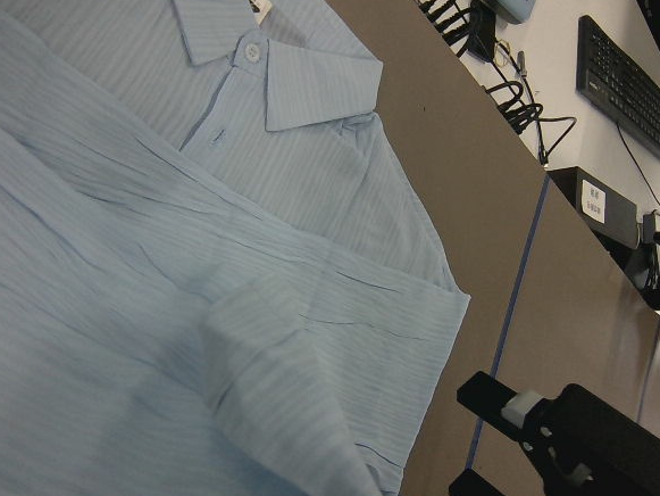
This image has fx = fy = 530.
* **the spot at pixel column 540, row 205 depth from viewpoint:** 62cm
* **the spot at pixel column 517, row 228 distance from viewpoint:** 59cm
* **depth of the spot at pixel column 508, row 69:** 77cm
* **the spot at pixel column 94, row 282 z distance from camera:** 29cm
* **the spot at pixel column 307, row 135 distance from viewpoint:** 39cm
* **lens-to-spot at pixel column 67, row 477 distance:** 28cm
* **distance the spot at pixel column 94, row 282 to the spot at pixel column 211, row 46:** 17cm
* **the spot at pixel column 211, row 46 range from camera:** 34cm
